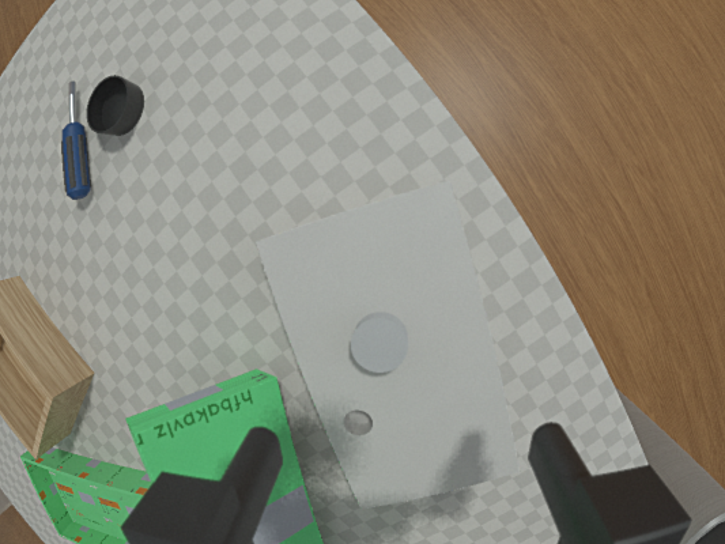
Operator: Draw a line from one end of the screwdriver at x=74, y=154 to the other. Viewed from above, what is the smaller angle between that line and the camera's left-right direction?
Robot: Approximately 79 deg
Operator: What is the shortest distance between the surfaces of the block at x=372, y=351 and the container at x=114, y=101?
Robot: Approximately 109 millimeters
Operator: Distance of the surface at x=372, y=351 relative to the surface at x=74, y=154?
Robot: Approximately 205 millimeters
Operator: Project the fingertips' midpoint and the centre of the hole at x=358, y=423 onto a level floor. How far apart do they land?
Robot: Approximately 33 millimeters
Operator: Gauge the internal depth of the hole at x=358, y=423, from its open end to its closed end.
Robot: Approximately 12 millimeters
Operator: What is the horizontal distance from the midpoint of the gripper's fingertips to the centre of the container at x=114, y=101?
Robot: Approximately 217 millimeters
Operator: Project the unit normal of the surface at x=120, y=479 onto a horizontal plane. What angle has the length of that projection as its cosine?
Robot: Approximately 0 deg
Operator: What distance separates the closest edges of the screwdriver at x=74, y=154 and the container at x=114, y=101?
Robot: Approximately 12 millimeters
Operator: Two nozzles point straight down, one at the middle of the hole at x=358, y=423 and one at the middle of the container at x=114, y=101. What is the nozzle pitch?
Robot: Approximately 218 millimeters
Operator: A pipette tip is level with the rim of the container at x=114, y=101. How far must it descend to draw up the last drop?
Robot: Approximately 12 millimeters
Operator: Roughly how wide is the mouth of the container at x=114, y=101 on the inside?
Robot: Approximately 31 millimeters
